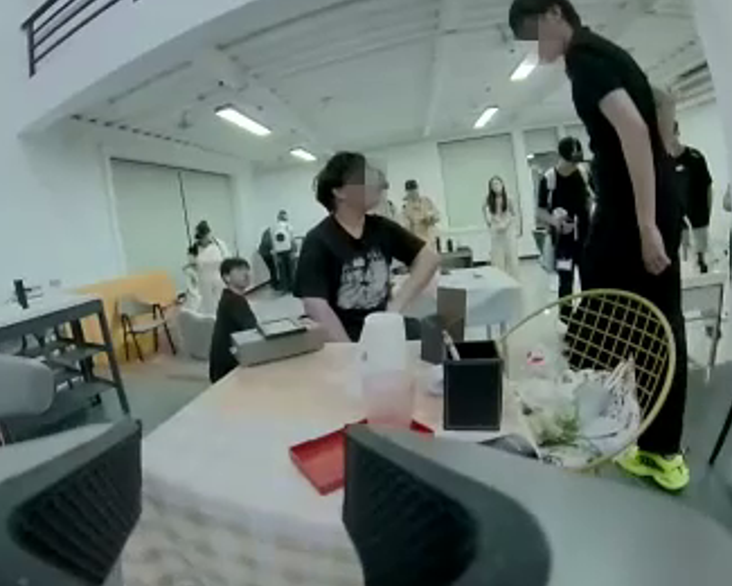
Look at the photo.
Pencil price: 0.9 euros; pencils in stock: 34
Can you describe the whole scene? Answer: This is a large white room with strip lights on the ceiling and several people standing around. In front is a light-coloured table holding a red tray, a black holder and other items. A person in a dark printed T-shirt sits by it, looking towards a tall person dressed in black.
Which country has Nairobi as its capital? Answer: Kenya
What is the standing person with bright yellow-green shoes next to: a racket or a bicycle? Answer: A racket
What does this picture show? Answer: A cluttered table in a bright indoor room, with one person sitting at it, another standing beside it and more people in the background.
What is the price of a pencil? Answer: A pencil costs 0.9 euros.
Distance of the spot at <122, 282> from the lens? [feet] A rough figure will do. Answer: 10 feet
Of the cup at pixel <386, 395> and the spot at <456, 25>, which has the smaller depth? Answer: the cup at pixel <386, 395>
Camera distance of the spot at <298, 59>? [feet] A rough figure will do. Answer: 9 feet
